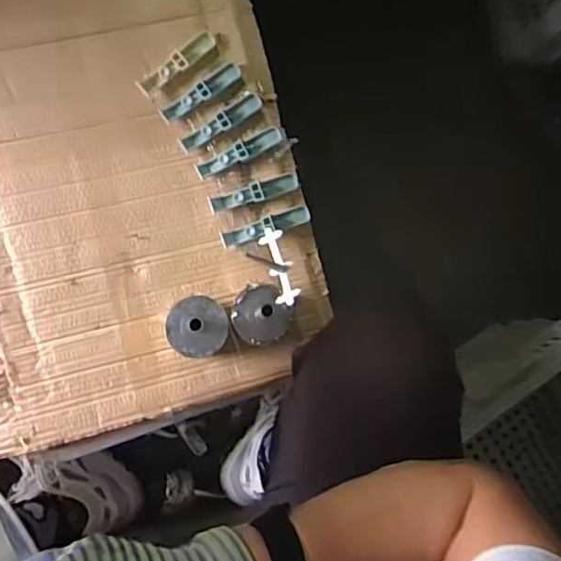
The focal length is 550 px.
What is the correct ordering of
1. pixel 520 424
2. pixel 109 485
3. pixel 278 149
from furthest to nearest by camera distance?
pixel 109 485 > pixel 520 424 > pixel 278 149

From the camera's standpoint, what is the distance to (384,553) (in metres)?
0.383

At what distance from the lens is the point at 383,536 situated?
386mm

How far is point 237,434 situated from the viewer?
2.960 feet

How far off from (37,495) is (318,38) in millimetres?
856

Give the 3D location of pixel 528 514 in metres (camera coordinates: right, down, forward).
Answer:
(0.173, 0.163, 0.389)

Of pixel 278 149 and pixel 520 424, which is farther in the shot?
pixel 520 424

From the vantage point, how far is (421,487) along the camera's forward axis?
15.64 inches

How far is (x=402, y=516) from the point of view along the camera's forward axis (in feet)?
1.278

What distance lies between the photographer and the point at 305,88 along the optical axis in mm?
1039

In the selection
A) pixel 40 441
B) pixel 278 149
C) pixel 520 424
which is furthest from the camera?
pixel 520 424

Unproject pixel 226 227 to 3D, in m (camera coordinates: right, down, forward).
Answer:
(-0.060, -0.059, 0.612)

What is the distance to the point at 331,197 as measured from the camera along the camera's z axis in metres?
1.095

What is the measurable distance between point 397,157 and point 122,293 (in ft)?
1.924

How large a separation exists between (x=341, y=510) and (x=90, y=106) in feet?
1.582

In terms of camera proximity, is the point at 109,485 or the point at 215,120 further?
the point at 109,485

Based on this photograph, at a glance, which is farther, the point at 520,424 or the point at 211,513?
the point at 211,513

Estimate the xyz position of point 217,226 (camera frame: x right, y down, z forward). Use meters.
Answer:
(-0.070, -0.060, 0.612)

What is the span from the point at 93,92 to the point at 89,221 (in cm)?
14.4

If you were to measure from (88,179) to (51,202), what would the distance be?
4.6cm

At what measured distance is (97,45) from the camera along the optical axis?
1.979ft

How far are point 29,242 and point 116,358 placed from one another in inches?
6.01

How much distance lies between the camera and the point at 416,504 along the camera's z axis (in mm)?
393
